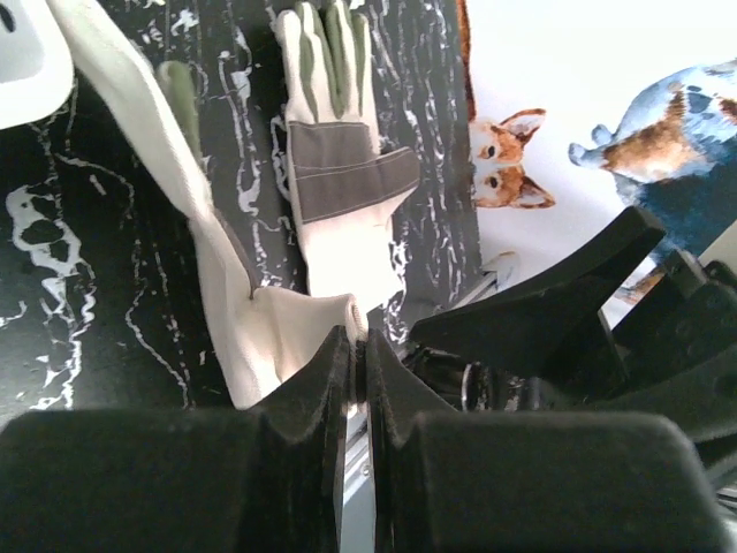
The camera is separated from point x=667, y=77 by 55.7 centimeters.
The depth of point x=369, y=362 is 11.3 centimeters.
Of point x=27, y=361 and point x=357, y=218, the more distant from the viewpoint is point x=357, y=218.
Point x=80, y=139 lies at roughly 21.7 centimeters from the camera.
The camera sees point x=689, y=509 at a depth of 3.0 centimeters.
